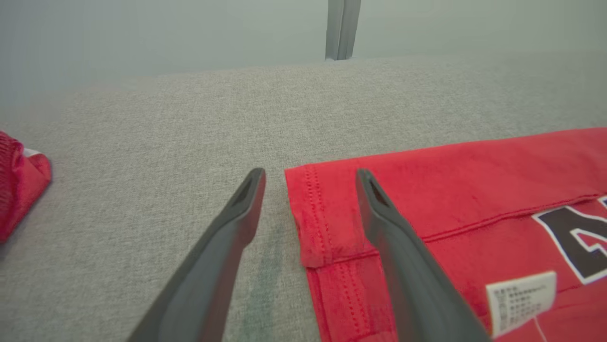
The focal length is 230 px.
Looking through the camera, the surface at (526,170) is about 15.1 centimeters away.
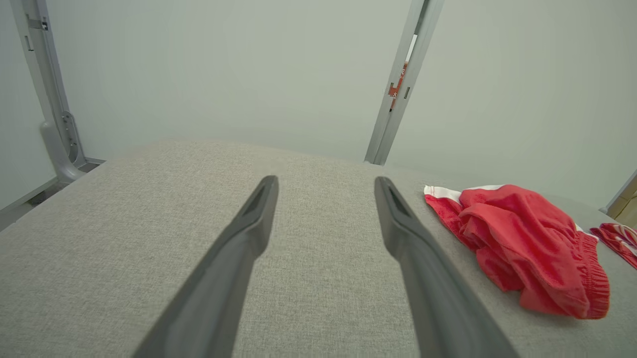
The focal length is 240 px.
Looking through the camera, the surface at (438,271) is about 6.3 centimeters away.
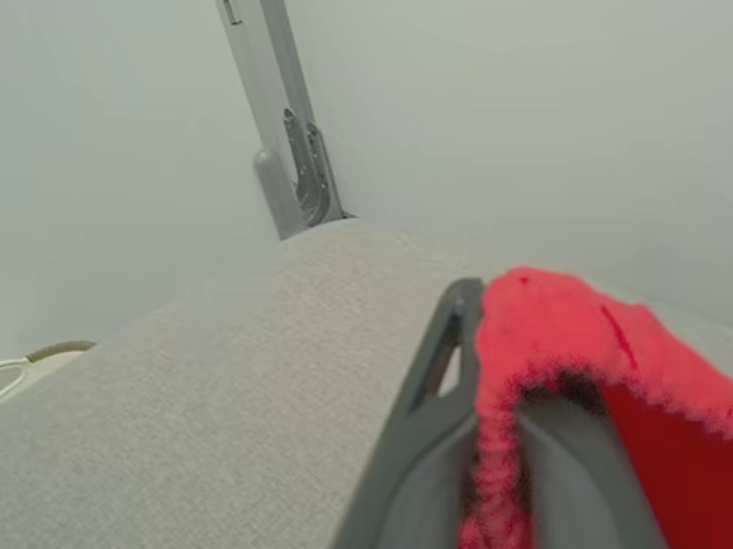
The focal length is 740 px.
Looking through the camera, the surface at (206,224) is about 114.4 centimeters away.
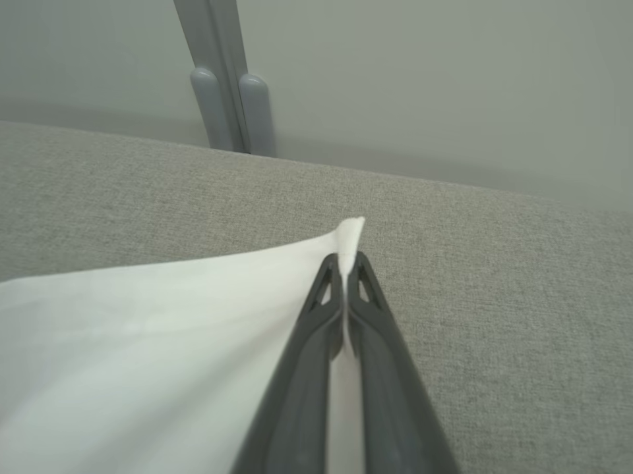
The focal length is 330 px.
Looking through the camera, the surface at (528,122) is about 41.3 centimeters away.
